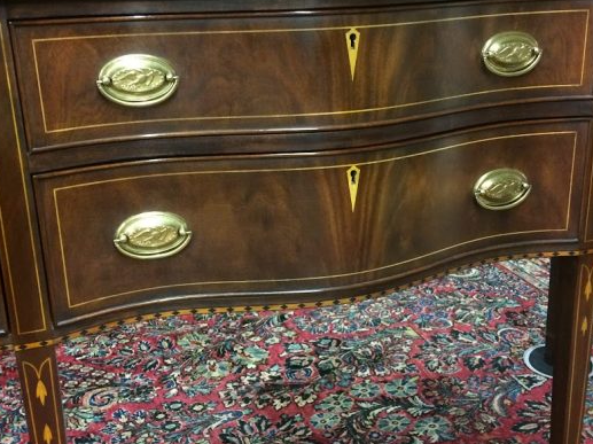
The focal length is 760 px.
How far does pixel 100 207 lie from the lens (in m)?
0.82

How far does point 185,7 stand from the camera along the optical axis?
0.77 m

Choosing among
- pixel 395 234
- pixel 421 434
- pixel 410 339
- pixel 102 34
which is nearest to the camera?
pixel 102 34

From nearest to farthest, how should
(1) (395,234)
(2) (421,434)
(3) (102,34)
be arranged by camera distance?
(3) (102,34) → (1) (395,234) → (2) (421,434)

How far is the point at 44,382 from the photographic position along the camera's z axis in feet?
2.86

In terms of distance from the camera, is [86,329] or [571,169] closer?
[86,329]

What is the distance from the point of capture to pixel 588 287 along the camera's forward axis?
3.60ft

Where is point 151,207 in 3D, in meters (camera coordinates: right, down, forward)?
(-0.16, -0.02, 0.84)

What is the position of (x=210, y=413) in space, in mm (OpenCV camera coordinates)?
(-183, 406, 1624)

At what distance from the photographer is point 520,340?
74.5 inches

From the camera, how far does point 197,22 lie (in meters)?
0.78

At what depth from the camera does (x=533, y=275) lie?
226 cm

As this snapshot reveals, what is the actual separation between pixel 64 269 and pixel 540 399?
3.88 ft

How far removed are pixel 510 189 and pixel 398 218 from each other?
0.57 ft

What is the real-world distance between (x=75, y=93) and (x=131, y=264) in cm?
20

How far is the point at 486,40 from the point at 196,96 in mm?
361

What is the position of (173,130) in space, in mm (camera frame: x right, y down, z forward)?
(-131, -98, 813)

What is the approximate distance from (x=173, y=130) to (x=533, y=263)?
1.79 metres

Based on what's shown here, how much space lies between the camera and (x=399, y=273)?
3.09 ft

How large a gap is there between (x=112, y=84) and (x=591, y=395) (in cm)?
131

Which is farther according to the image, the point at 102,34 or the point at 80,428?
the point at 80,428

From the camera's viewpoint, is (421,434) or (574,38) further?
(421,434)

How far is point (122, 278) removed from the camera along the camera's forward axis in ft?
2.80
